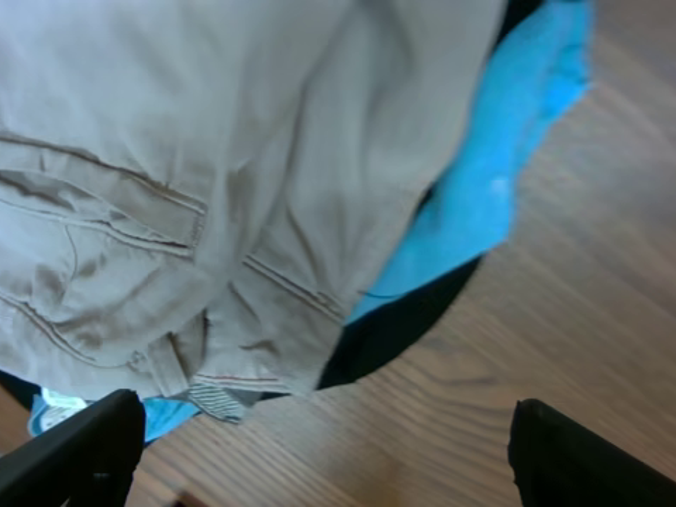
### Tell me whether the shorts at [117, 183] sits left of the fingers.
yes

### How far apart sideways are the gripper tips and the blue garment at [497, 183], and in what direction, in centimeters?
right by 7.2cm

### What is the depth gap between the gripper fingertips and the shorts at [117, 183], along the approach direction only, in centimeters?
9.9cm

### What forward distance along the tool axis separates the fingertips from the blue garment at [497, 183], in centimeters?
11.9cm

